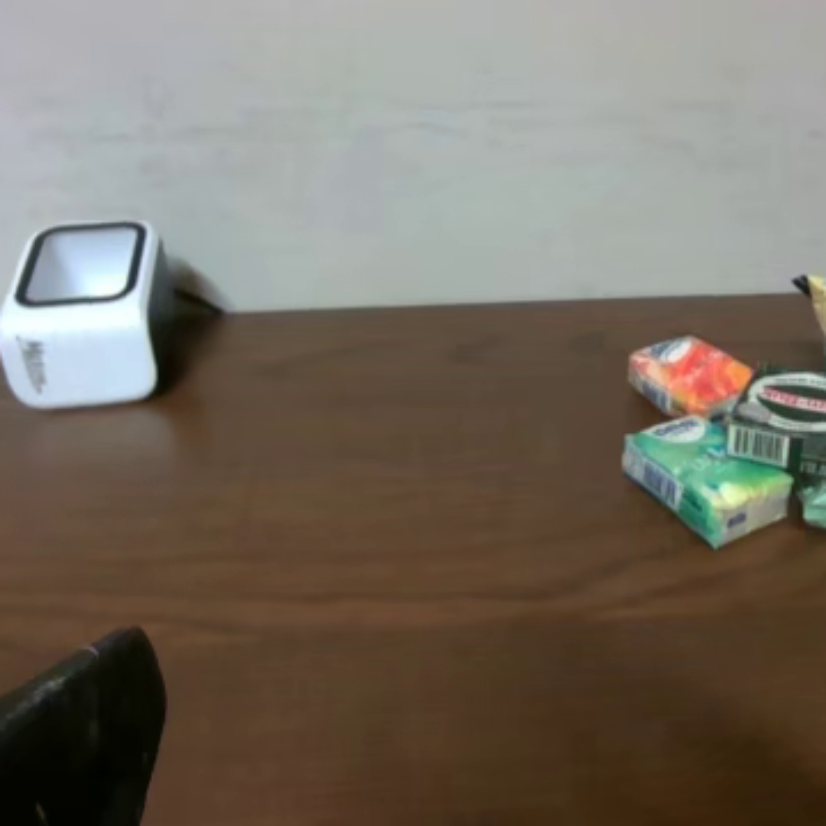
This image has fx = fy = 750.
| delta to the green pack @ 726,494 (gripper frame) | 10 cm right; 11 cm down; 24 cm forward |
